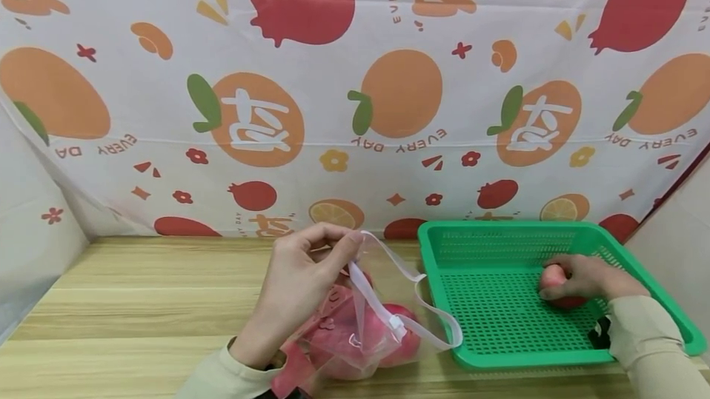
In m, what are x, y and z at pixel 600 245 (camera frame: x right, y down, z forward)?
(0.451, 0.094, 0.610)

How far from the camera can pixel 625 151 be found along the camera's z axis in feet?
1.868

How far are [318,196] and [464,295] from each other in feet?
1.015

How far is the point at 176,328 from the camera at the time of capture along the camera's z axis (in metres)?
0.511

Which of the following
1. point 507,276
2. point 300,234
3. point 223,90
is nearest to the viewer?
point 300,234

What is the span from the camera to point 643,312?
38.8 cm

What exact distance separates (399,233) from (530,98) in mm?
340

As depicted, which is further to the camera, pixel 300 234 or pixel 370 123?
pixel 370 123

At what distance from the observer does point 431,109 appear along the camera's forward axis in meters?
0.479

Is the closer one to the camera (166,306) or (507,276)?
(166,306)

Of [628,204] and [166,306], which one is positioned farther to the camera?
[628,204]

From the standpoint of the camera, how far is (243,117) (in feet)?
1.578

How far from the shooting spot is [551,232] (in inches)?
24.57

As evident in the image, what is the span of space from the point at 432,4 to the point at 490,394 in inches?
21.39

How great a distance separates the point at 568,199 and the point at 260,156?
1.852 ft

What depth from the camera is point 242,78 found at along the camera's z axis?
44.5 cm

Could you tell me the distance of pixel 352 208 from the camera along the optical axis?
0.619 meters

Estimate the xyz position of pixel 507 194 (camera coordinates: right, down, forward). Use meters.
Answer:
(0.276, -0.010, 0.617)

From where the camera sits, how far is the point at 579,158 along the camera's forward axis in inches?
22.57

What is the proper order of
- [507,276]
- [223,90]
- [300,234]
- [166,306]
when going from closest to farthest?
[300,234] → [223,90] → [166,306] → [507,276]

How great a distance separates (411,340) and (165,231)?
19.37 inches

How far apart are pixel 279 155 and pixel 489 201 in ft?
1.234

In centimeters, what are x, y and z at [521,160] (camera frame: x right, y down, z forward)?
(27.6, -7.2, 56.2)
